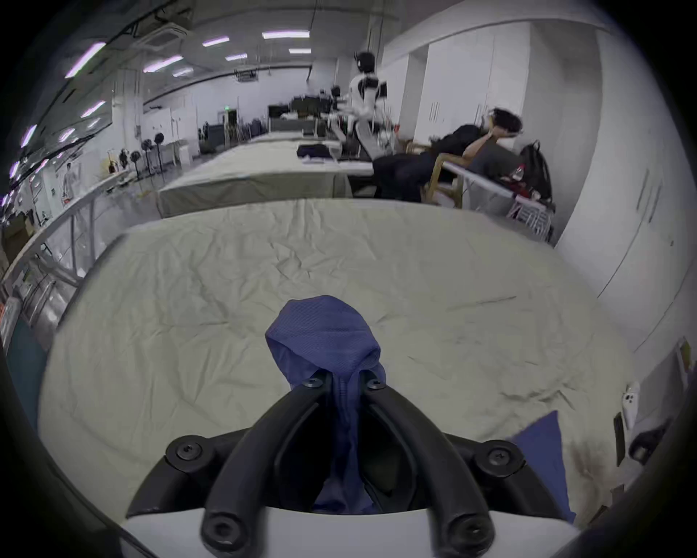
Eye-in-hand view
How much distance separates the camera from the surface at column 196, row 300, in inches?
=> 12.1 in
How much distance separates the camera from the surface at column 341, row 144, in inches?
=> 138.5 in
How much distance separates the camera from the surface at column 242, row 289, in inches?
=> 13.5 in
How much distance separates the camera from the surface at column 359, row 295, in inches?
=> 14.3 in
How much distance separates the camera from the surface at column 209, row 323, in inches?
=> 11.0 in
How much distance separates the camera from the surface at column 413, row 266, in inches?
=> 17.5 in
